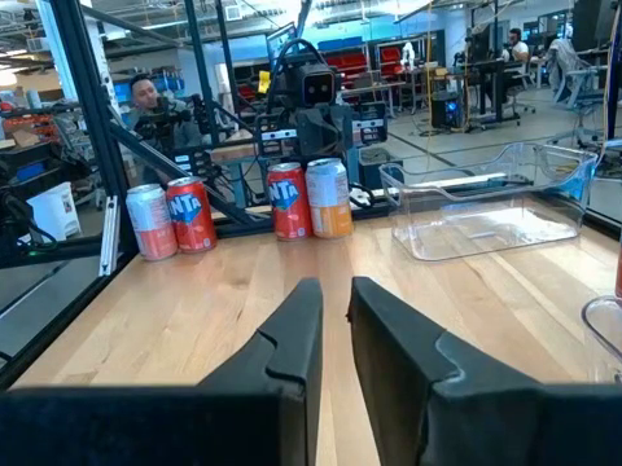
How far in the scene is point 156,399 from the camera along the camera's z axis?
36 millimetres

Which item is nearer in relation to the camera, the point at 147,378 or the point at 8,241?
the point at 147,378

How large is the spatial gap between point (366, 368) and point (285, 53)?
60.9 centimetres

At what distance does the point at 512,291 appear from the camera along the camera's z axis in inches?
18.76

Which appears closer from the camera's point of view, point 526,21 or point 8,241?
point 8,241

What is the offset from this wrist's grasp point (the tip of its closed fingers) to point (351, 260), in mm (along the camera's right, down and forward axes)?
(50, 21, 507)

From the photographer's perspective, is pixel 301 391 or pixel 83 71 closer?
pixel 301 391

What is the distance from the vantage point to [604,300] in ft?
1.422

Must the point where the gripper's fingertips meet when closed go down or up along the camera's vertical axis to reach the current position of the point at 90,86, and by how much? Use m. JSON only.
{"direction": "up", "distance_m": 0.266}

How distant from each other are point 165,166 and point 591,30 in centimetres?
422.8

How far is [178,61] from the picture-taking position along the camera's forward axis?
13.442 ft

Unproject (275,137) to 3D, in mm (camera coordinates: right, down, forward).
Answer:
(-49, -130, 584)

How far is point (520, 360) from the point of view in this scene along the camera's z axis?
37.0 cm

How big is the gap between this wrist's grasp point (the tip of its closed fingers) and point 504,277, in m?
0.461

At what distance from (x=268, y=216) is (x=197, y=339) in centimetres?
36.6

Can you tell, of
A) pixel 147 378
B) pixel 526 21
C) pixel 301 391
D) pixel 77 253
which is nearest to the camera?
pixel 301 391

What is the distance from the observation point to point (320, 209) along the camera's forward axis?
694mm

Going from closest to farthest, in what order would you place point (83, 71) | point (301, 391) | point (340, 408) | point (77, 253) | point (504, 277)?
1. point (301, 391)
2. point (340, 408)
3. point (504, 277)
4. point (83, 71)
5. point (77, 253)

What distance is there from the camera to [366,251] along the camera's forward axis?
2.105 feet

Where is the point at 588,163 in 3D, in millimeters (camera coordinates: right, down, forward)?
(444, -111, 686)

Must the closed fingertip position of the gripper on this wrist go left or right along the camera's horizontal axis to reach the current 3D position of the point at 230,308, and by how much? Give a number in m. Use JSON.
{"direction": "left", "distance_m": 0.109}

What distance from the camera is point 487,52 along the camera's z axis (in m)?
4.603

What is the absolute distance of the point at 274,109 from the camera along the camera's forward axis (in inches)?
23.36

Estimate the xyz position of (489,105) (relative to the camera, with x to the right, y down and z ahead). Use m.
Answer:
(1.942, -1.392, 4.689)

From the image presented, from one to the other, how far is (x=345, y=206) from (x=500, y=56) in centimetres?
474.4

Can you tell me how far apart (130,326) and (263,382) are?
51.4 cm

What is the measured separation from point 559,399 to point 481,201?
31.74 inches
